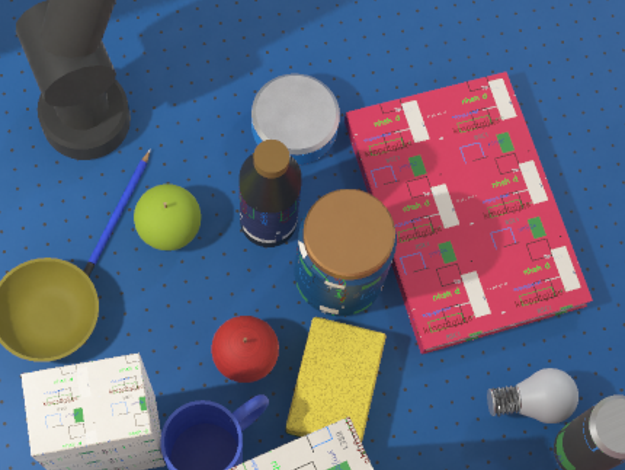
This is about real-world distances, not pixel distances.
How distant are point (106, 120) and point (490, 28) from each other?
15.81 inches

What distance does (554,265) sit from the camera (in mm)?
1170

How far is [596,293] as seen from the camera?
118.5 centimetres

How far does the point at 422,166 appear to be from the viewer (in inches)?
47.05

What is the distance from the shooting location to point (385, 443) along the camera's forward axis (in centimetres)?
113.0

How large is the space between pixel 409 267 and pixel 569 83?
267 mm

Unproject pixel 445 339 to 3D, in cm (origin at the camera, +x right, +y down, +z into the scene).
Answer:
(12.3, 9.7, 114.1)

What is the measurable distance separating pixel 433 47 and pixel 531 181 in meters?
0.177

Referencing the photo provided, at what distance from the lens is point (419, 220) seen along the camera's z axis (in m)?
1.177

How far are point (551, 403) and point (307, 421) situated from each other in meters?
0.219

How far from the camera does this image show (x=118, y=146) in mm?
1204

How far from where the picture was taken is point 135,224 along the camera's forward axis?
1146 mm

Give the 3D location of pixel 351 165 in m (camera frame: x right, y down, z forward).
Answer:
(0.038, -0.068, 1.215)

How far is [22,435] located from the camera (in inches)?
43.95

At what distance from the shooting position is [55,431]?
946 millimetres

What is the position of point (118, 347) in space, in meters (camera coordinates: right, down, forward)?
(-0.178, 0.103, 1.146)
